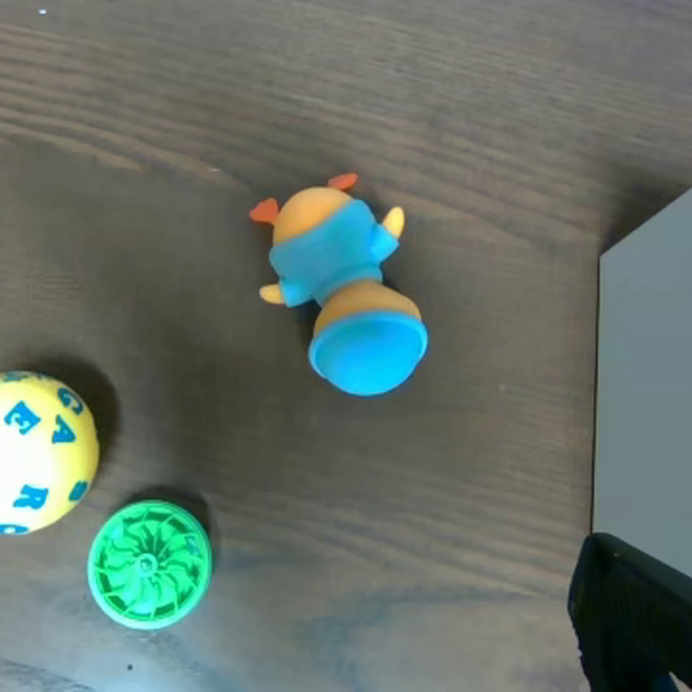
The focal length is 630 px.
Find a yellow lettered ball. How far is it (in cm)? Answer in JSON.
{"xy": [16, 443], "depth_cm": 23.5}
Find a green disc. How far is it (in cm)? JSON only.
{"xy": [148, 566], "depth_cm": 25.9}
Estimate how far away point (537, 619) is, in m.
0.289
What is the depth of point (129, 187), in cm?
33.9
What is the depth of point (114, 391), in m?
0.306
